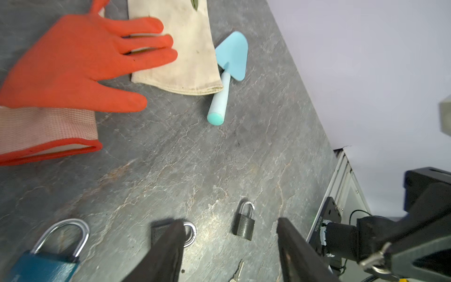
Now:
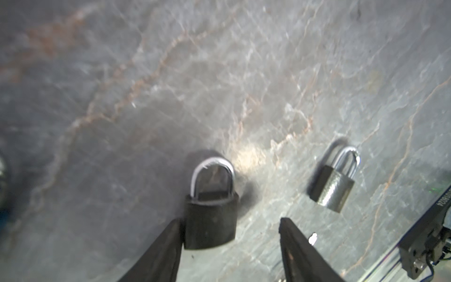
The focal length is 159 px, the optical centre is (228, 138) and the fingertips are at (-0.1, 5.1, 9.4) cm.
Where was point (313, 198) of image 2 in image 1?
[235, 234]
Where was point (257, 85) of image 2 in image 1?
[199, 179]
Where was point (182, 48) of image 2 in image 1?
[166, 169]
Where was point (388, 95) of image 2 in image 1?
[262, 173]
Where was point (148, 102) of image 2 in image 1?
[151, 194]
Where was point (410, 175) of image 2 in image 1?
[289, 214]
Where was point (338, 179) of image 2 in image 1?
[247, 221]
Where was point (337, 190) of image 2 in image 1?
[248, 227]
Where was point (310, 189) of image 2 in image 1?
[233, 229]
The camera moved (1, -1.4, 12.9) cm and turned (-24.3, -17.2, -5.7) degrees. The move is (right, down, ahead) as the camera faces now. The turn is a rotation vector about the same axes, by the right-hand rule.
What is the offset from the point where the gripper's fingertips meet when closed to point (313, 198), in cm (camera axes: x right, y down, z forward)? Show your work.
In image 1: (235, 234)
Lens distortion: small
With the camera's turn undone = (235, 234) rotated by (24.3, 17.2, 5.7) degrees = (275, 162)
Shift in x = 275 - 313 = -38 px
Pixels from centre = 275 - 228 = 47 px
Depth = (focal length × move right - pixels from centre × move ahead) / shift = (159 × 1 - 47 × 12.9) / (-38) = (159 - 606.3) / (-38) = -447.3 / (-38) = 11.8 cm
Right of the camera ≈ 6.4 cm
Down from the camera ≈ 4.2 cm
From the fingertips = (right, down, depth) - fingertips = (6.4, 4.2, 11.8) - (-0.1, 5.1, 9.4) = (6.5, -0.9, 2.4) cm
Would the fingertips close on that exact spot? no
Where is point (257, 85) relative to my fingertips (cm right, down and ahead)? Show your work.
In image 1: (199, 179)
Lens distortion: small, but non-square pixels can throw off triangulation
Estimated depth ≈ 9.8 cm
Right of the camera ≈ 1.8 cm
Down from the camera ≈ -3.1 cm
From the fingertips = (right, down, depth) - fingertips = (1.8, -3.1, 9.8) - (-0.1, 5.1, 9.4) = (1.9, -8.2, 0.4) cm
Would the fingertips close on that exact spot? no
